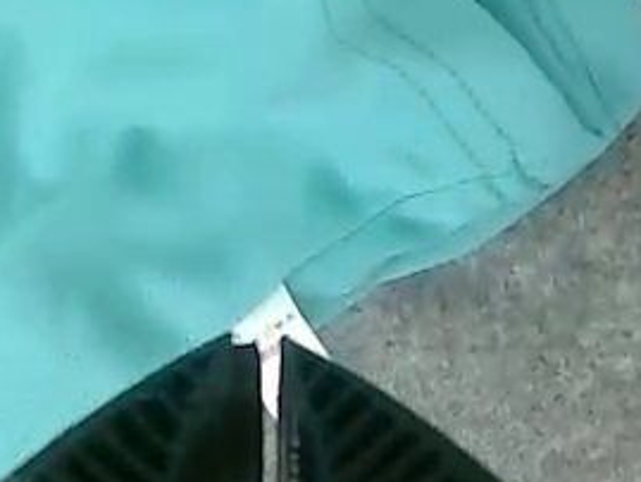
Are the camera and the spot at <544, 344> separated by more than 0.091 m? Answer yes or no.
yes
How far does the camera sit from the spot at <129, 366>? In metres, please. Number only.
0.20
Which one is closer to the lens, the spot at <418, 72> or the spot at <563, 349>, in this image?
spot at <418, 72>
Distance, the spot at <418, 72> to the spot at <544, 344>? In metres, please. Number only.
0.06
0.15 m — is the spot at <291, 292> closer than that to the camera? Answer yes or no.
no
I'd like the distance from the camera to the spot at <8, 285>. In metres, please. Number only.
0.20
